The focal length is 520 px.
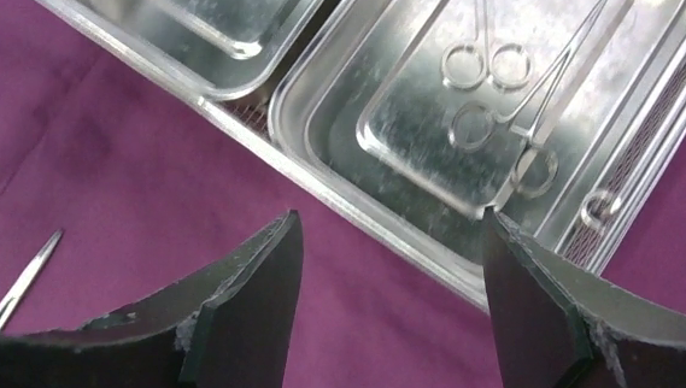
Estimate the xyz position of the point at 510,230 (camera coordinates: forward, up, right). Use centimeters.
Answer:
(12.3, -0.9, 4.1)

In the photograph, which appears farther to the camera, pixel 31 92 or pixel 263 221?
pixel 31 92

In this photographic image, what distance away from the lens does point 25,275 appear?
0.322 m

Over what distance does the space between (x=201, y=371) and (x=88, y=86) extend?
299 mm

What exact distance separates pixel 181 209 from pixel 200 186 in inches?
0.67

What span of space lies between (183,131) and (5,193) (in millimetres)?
112

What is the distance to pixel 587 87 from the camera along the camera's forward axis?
0.281 m

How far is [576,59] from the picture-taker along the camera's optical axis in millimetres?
284

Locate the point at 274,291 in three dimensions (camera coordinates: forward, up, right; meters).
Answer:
(0.118, -0.021, -0.015)

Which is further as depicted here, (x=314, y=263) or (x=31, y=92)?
(x=31, y=92)

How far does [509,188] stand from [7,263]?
0.292 meters

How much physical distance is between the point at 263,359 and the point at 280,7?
248mm

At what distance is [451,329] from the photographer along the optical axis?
0.286 m

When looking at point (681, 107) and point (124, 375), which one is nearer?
point (124, 375)

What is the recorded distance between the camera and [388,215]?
0.889 feet

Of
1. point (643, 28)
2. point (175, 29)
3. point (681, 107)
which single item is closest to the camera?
point (681, 107)

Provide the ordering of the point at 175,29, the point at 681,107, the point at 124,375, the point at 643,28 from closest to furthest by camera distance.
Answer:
the point at 124,375
the point at 681,107
the point at 643,28
the point at 175,29

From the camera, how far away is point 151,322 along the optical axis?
0.077 metres

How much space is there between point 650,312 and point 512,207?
21.1 centimetres

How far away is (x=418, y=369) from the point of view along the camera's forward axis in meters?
0.286

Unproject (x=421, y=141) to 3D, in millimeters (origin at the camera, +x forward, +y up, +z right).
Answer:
(292, 30, 45)

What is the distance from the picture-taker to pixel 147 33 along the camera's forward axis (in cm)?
32.1

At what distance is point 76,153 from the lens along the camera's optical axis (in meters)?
0.325
